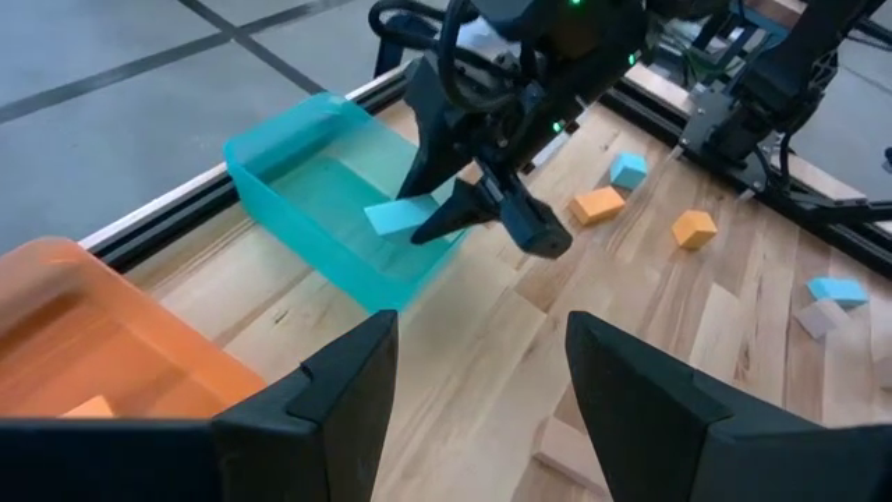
Operator: From the viewpoint of the camera, is the small orange block at pixel (x=595, y=207) to the right or left of the teal bin at pixel (x=317, y=165)?
A: right
B: left
Robot: A
Operator: Pick the teal bin at pixel (x=317, y=165) as your reference: is the translucent orange bin at pixel (x=94, y=343) to the left or to the right in the frame?
A: left
B: right
Robot: A
Operator: In the camera image, is the teal bin at pixel (x=317, y=165) up or down from the translucent orange bin at pixel (x=94, y=343)?
A: up
B: down
Robot: A
Operator: Moving 9.8cm along the pointing direction, do the gripper's fingertips undershoot the translucent orange bin at pixel (x=94, y=343)?
A: No
B: Yes
Robot: B
